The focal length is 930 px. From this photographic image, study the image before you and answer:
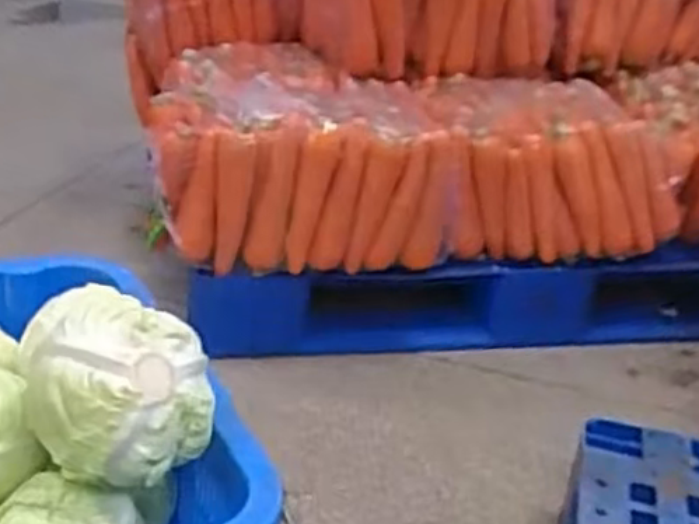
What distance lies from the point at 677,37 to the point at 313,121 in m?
0.848

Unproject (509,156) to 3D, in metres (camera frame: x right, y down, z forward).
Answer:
(0.242, -0.164, 1.504)

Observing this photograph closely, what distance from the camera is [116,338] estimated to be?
25.46 inches

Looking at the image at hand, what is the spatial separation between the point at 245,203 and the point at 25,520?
817 mm

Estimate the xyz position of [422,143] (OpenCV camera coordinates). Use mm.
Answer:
(101, -172, 1392)

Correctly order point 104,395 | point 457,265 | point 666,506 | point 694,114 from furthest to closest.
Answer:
point 694,114, point 457,265, point 666,506, point 104,395

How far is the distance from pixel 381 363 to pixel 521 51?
66.2 cm

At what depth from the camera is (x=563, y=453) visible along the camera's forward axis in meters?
1.360

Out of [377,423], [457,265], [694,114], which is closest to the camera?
[377,423]

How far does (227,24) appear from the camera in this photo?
1971 mm

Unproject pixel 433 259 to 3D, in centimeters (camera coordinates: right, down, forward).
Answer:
(12.7, -0.2, 150.1)

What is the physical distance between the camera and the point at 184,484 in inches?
30.36

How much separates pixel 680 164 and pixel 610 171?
233mm

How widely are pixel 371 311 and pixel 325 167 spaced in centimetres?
28.6

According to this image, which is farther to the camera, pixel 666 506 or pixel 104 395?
pixel 666 506

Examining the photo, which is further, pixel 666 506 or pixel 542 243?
pixel 542 243

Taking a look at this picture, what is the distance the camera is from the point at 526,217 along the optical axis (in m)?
1.530

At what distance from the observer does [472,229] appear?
149.4cm

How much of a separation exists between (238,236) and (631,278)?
70.3 centimetres

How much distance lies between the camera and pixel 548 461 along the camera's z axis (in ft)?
4.398

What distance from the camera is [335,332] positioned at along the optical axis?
60.50 inches

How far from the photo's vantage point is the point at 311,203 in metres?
1.407

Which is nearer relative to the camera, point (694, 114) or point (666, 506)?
point (666, 506)
